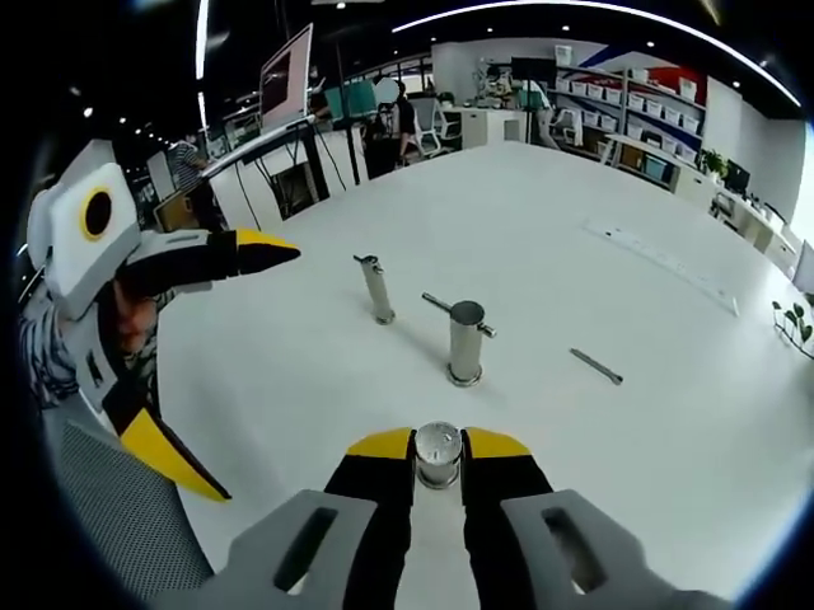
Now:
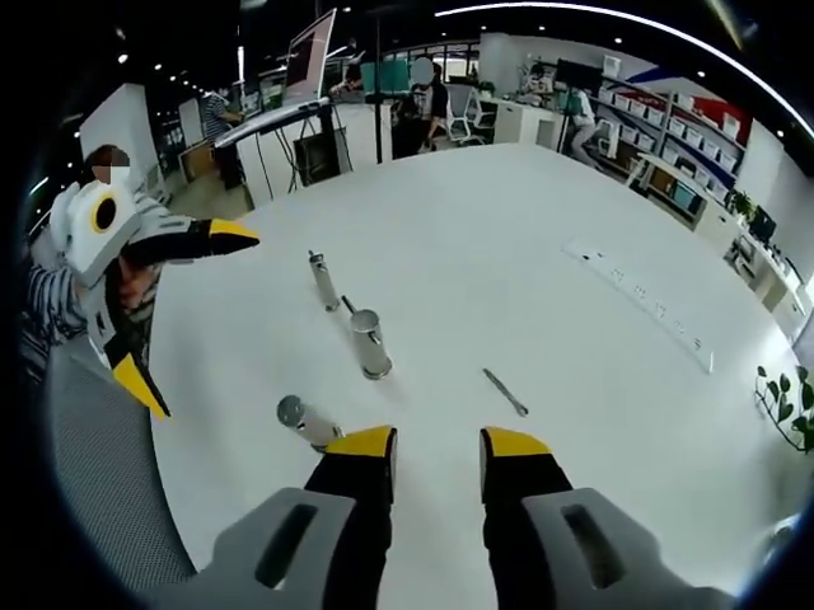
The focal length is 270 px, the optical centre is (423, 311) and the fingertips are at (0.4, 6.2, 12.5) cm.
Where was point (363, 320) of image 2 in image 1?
[465, 314]
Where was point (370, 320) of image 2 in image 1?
[475, 312]
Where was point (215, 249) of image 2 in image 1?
[243, 267]
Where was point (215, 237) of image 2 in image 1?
[244, 249]
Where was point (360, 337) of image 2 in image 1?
[465, 333]
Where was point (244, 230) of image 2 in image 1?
[280, 240]
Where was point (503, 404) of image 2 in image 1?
[596, 377]
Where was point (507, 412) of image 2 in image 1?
[601, 383]
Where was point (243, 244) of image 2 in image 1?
[279, 258]
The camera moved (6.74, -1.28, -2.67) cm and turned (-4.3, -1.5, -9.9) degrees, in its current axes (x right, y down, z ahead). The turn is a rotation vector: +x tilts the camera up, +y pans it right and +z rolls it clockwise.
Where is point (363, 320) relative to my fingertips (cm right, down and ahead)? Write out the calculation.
In image 1: (465, 314)
Lens distortion: small
Without the rotation = (465, 314) rotated by (4.3, 1.5, 9.9) degrees = (473, 302)
Disparity in x = 473 - 363 = 110 px
Pixels from centre = 473 - 423 = 50 px
Depth = (focal length * move right - pixels from centre * move ahead) / disparity = (270 * 6.74 - 50 * (-2.67)) / 110 = (1819.8 - (-133.5)) / 110 = 1953.3 / 110 = 17.8 cm
Right of the camera ~ -4.1 cm
Down from the camera ~ 0.7 cm
Offset = (right, down, depth) - fingertips = (-4.1, 0.7, 17.8) - (0.4, 6.2, 12.5) = (-4.5, -5.5, 5.3) cm
Is that point where the fingertips would close? no
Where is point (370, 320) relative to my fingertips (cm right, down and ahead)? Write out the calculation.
In image 1: (475, 312)
Lens distortion: small
Without the rotation = (475, 312) rotated by (4.3, 1.5, 9.9) degrees = (483, 301)
Disparity in x = 483 - 370 = 113 px
Pixels from centre = 483 - 423 = 60 px
Depth = (focal length * move right - pixels from centre * move ahead) / disparity = (270 * 6.74 - 60 * (-2.67)) / 113 = (1819.8 - (-160.2)) / 113 = 1980 / 113 = 17.5 cm
Right of the camera = (x - centre x) * depth / focal length = (370 - 423) * 17.5 / 270 = -3.4 cm
Down from the camera = (y - centre y) * depth / focal length = (320 - 311) * 17.5 / 270 = 0.6 cm
Offset = (right, down, depth) - fingertips = (-3.4, 0.6, 17.5) - (0.4, 6.2, 12.5) = (-3.8, -5.6, 5.0) cm
Is that point where the fingertips would close? no
